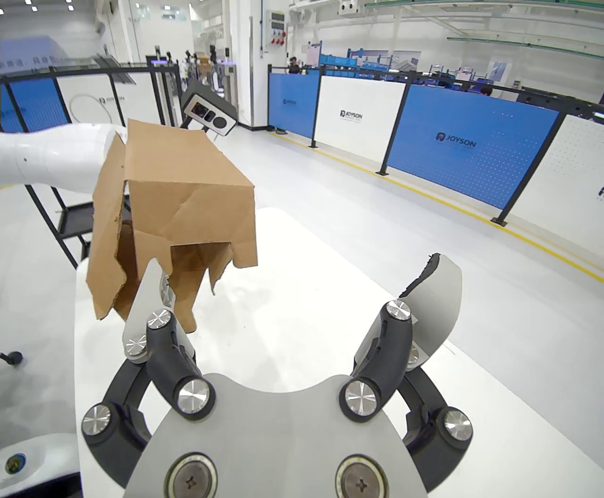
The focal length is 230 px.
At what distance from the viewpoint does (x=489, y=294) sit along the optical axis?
4.790 ft

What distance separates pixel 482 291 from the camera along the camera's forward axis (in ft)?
4.86

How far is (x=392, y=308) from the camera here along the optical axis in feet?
0.26

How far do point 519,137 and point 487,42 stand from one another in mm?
2107

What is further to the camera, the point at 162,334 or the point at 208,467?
the point at 162,334

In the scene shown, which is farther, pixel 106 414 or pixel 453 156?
pixel 453 156

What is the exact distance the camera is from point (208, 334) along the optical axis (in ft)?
1.39

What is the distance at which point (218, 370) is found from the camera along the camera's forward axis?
0.37 meters

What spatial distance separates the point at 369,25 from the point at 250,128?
274.9 centimetres

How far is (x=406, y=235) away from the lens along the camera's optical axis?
194.0 cm

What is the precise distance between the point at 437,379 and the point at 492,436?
103mm

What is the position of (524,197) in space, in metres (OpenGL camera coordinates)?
(2.414, 0.499, -2.096)

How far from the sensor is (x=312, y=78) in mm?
3399

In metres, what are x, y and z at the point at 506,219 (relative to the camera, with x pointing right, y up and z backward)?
(2.377, 0.286, -2.285)

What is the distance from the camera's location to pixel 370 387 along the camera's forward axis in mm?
60

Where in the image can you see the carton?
(184, 188)

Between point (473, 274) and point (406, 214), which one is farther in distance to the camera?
point (406, 214)

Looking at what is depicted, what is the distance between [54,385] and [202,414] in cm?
138.0
